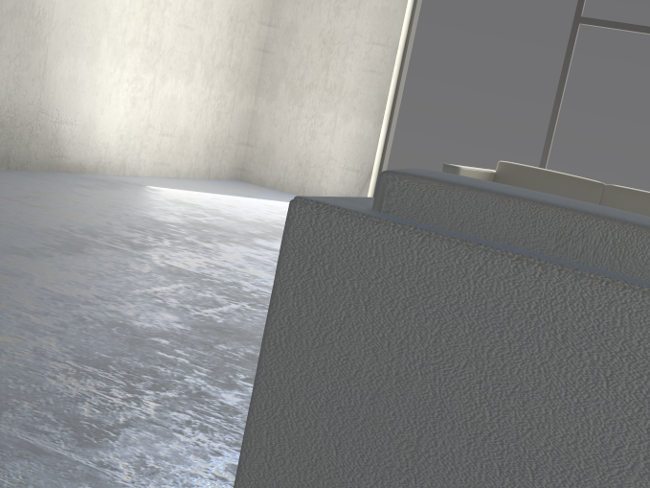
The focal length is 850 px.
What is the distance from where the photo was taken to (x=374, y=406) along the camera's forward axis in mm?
1046

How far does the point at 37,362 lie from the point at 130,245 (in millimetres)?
1601

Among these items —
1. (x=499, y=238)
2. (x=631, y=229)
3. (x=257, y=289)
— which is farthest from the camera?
(x=257, y=289)

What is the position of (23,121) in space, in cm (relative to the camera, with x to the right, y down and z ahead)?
(-176, -72, 512)

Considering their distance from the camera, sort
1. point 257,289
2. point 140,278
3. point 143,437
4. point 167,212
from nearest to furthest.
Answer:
point 143,437 → point 140,278 → point 257,289 → point 167,212

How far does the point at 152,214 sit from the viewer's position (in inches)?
179

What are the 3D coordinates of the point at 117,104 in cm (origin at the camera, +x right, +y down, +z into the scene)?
(-137, -93, 576)

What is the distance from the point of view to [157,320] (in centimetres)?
258

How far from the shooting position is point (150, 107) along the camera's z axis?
606 centimetres

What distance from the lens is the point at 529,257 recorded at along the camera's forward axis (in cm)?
96

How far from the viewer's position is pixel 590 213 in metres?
0.98

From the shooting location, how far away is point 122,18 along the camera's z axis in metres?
5.60

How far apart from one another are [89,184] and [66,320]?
2.92m

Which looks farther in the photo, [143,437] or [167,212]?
[167,212]

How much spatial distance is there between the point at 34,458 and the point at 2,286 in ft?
3.91

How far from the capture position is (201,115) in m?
6.59

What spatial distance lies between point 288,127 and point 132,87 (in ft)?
5.05

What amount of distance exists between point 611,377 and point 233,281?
2500 millimetres

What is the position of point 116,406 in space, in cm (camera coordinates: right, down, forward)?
(-45, 35, 186)

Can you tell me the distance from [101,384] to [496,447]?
123 cm

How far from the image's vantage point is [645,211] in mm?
4070

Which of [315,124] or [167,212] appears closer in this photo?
[167,212]

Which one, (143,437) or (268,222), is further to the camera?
(268,222)
